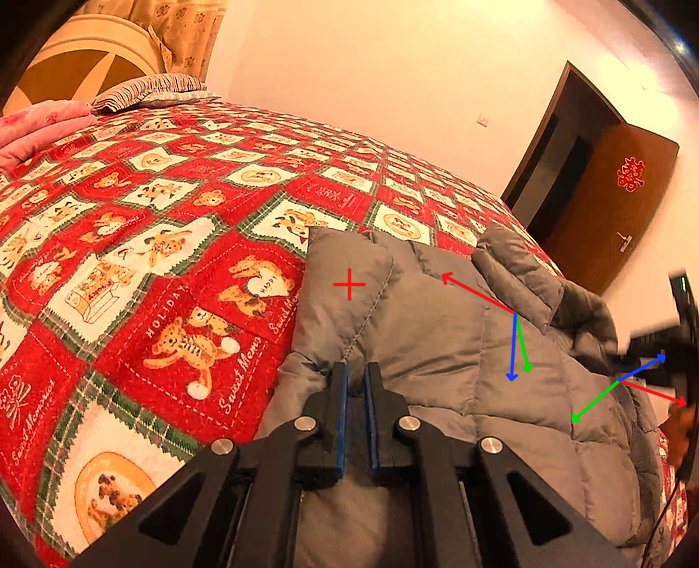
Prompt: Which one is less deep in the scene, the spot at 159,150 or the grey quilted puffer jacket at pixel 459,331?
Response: The grey quilted puffer jacket at pixel 459,331 sits closer.

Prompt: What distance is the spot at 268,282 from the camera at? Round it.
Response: Maybe 17 centimeters.

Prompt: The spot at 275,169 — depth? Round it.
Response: About 34 centimeters from the camera.

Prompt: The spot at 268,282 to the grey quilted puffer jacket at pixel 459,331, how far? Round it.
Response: Roughly 12 centimeters in a straight line.

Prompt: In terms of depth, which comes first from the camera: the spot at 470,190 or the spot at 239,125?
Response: The spot at 239,125 is in front.

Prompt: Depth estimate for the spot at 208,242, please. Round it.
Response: 18 centimeters, roughly.

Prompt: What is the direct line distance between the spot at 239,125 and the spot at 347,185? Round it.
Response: ~43 centimeters

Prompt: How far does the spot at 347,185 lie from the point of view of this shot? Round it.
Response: Estimated at 37 centimeters.

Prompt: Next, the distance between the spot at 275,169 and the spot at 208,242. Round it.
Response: Around 22 centimeters.

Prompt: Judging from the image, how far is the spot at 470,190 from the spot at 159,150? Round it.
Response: Roughly 92 centimeters in a straight line.

